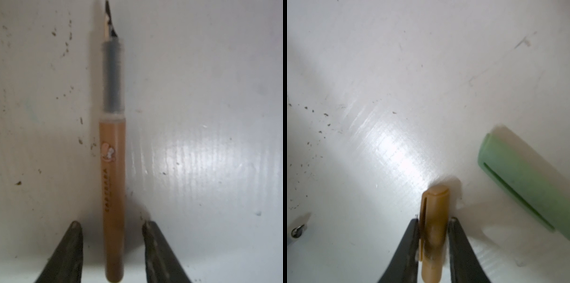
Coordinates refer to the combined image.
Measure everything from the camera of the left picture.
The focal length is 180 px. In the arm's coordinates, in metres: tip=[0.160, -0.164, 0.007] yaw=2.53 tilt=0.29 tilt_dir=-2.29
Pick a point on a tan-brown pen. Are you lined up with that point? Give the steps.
Tan-brown pen: at (112, 177)
Spot straight below the gripper: (113, 234)
Offset right in the image ≈ -0.001 m
Offset up in the image ≈ 0.032 m
Image right, in the arm's axes = (cos(yaw), sin(yaw)) = (cos(2.53), sin(2.53)) = (-0.819, 0.574)
Image up, in the arm's axes = (-sin(yaw), cos(yaw)) = (-0.574, -0.819)
Move = offset right · image right + offset up · image up = -0.001 · (-0.819, 0.574) + 0.032 · (-0.574, -0.819) = (-0.018, -0.027) m
Target = tip + move = (0.160, -0.164) + (-0.018, -0.027) = (0.142, -0.191) m
Length of the move = √((-0.018)² + (-0.027)²) = 0.032 m
Lined up (within 0.02 m)? 0.032 ≥ 0.02, so no
